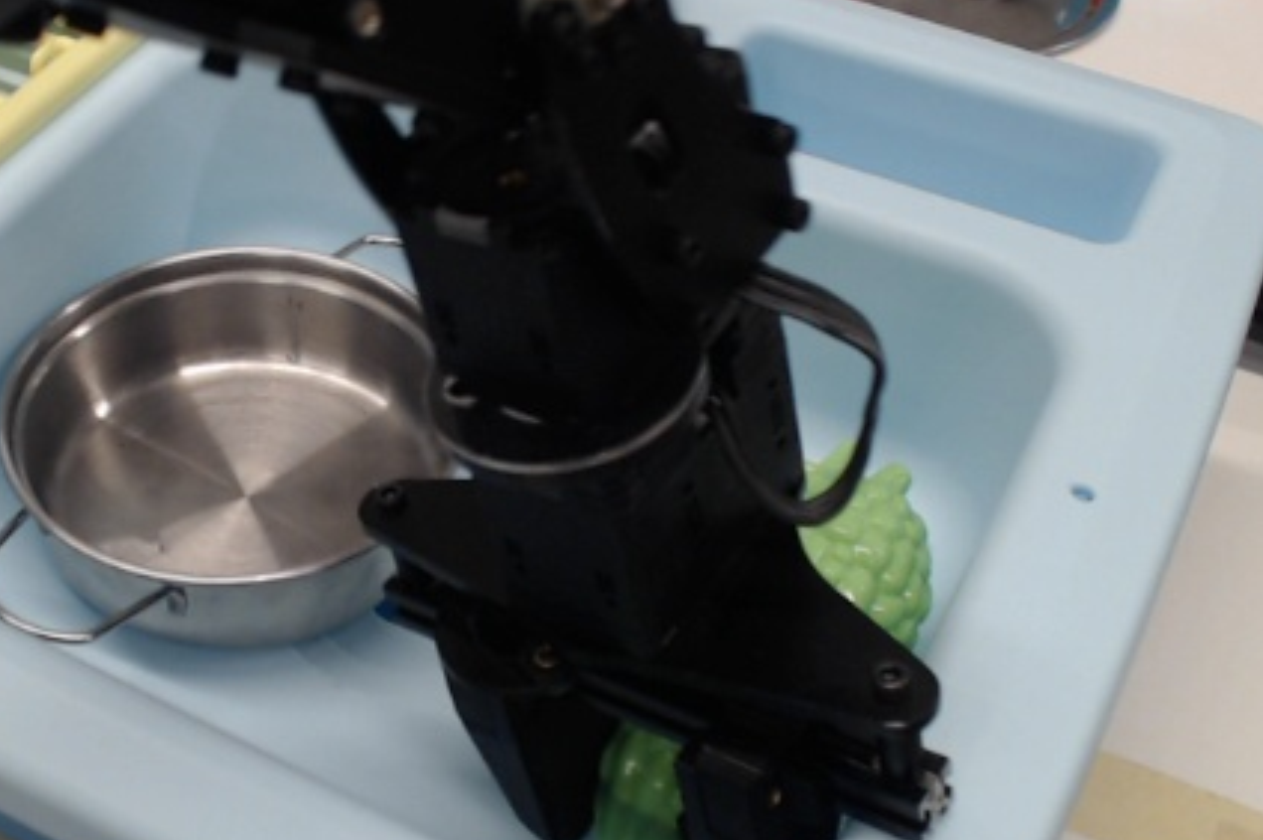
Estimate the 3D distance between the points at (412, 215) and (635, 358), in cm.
3.6
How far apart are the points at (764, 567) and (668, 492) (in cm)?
3.0
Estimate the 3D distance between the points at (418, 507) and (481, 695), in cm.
3.3
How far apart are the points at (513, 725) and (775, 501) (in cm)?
5.9
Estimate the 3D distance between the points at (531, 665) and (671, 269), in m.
0.100
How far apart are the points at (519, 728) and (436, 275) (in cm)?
10.0
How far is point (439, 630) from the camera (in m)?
0.305
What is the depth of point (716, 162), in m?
0.228
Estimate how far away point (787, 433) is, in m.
0.282
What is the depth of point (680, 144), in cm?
22.3
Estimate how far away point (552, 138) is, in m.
0.237
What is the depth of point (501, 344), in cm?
24.0
